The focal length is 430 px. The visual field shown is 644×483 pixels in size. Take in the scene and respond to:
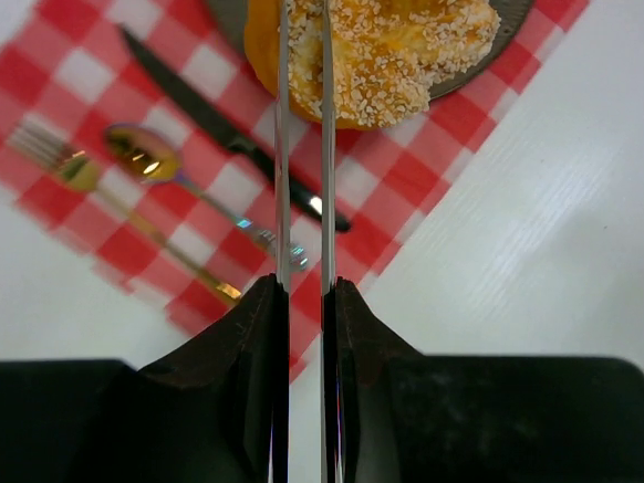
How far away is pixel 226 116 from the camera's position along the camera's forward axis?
0.307 metres

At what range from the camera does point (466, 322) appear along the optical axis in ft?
1.081

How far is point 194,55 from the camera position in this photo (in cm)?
30.1

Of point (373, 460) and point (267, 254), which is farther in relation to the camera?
point (267, 254)

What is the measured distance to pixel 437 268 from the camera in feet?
1.062

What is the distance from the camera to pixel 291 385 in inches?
4.02

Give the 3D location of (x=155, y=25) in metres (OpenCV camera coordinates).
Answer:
(-0.116, -0.150, 0.298)

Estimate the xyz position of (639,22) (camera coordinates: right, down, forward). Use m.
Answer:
(0.238, -0.164, 0.316)

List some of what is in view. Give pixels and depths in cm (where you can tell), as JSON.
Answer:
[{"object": "bun", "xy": [413, 35]}, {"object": "spoon", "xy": [142, 155], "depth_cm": 29.4}]

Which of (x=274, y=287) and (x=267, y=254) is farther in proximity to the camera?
(x=267, y=254)

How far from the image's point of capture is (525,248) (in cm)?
32.7

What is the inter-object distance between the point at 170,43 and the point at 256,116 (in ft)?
0.253

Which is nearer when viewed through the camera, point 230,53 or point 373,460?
point 373,460

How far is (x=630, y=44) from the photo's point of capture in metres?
0.317

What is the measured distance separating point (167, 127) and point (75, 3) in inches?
4.05

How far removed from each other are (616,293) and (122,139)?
38.4 cm

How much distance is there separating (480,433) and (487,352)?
331 millimetres

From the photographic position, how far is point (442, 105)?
0.310m
